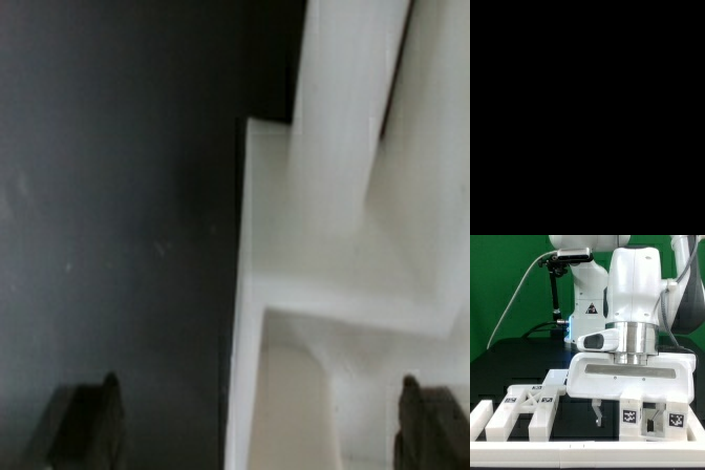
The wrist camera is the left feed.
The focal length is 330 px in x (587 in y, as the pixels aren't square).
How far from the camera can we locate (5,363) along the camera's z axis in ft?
0.37

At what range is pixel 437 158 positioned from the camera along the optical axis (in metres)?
0.08

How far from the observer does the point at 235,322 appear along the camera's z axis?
10.1 cm

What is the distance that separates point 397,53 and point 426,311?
4.6 centimetres

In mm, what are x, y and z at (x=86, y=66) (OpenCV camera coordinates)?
(-34, -21, 74)

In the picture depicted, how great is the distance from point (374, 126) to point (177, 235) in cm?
5.2

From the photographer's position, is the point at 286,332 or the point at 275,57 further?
the point at 286,332

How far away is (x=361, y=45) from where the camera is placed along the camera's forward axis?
0.224ft

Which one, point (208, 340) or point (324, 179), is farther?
point (208, 340)

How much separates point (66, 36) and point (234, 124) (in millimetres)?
38

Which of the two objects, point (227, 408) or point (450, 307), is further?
point (227, 408)

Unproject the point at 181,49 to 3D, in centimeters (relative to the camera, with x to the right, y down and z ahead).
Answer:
(-1.2, -2.2, 7.2)

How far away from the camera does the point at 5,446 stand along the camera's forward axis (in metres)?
0.13

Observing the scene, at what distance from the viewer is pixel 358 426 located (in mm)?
113

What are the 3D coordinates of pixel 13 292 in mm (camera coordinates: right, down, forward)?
(-68, 10, 100)

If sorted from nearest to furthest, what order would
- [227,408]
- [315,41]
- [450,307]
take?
[315,41], [450,307], [227,408]

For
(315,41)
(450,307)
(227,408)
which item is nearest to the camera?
(315,41)

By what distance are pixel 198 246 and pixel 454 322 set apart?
0.07 meters

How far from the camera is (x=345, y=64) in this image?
0.07 meters

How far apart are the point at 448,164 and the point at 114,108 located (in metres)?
0.08

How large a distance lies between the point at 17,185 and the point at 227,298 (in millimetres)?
58

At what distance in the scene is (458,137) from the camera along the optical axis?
7.5 cm

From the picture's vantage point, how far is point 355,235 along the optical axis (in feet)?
0.28
